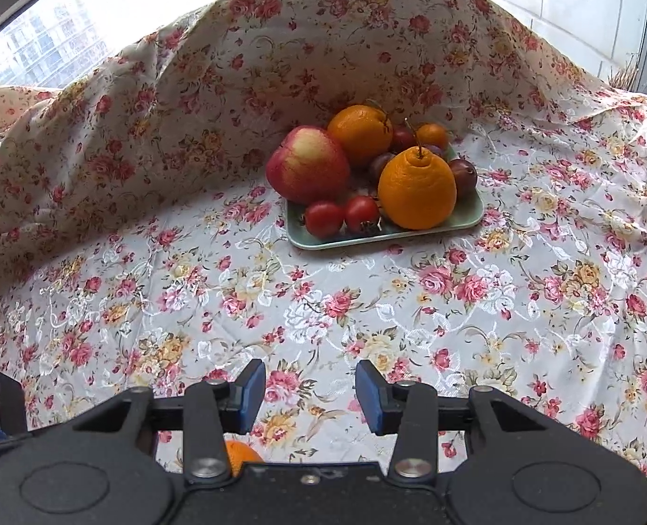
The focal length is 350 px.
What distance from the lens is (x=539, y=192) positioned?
30.0 centimetres

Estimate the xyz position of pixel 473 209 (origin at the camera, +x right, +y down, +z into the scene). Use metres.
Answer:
(0.139, -0.050, 0.302)

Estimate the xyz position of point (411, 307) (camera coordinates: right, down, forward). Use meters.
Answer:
(0.067, 0.034, 0.262)

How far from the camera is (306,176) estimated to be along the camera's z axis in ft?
0.959

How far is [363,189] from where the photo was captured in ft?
1.141

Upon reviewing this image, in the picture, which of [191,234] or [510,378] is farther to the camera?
[191,234]

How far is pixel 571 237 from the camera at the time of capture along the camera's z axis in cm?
27.1

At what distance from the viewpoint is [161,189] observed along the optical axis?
0.391 meters

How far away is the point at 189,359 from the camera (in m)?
0.264

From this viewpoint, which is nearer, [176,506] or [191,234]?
[176,506]

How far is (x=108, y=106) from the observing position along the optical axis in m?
0.308

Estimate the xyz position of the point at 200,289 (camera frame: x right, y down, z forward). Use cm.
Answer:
(-11.2, 2.4, 30.6)

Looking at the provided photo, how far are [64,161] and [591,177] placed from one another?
2.057ft

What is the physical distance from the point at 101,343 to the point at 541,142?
1.753 ft

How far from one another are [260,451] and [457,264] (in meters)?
0.211

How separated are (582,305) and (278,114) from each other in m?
0.346

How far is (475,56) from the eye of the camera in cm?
33.9

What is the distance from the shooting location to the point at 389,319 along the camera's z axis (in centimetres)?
25.9

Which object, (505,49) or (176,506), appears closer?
(176,506)

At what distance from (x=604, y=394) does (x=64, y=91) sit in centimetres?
62.5

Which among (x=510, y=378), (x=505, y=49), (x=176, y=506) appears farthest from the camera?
(x=505, y=49)

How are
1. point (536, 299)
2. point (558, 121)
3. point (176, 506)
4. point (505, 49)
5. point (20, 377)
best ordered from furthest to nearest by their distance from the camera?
point (558, 121) → point (505, 49) → point (20, 377) → point (536, 299) → point (176, 506)

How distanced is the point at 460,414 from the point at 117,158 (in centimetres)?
41.4
